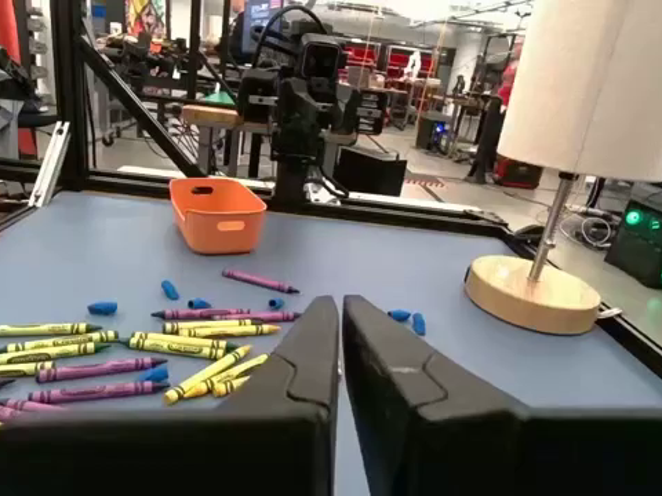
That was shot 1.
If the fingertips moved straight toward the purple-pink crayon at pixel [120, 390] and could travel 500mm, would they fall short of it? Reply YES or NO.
NO
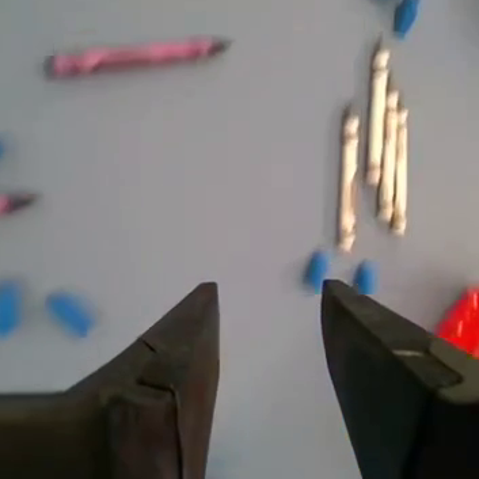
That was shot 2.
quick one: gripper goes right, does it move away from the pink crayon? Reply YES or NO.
YES
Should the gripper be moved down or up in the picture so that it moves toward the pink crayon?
up
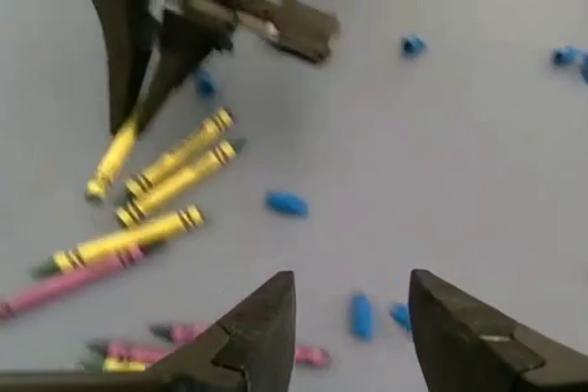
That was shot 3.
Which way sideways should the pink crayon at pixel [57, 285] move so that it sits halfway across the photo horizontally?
right
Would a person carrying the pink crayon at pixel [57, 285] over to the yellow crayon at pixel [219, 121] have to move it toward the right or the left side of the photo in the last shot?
right
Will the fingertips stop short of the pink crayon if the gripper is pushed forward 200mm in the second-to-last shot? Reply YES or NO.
NO
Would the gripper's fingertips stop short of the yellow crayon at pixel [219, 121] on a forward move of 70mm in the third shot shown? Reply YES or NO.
YES
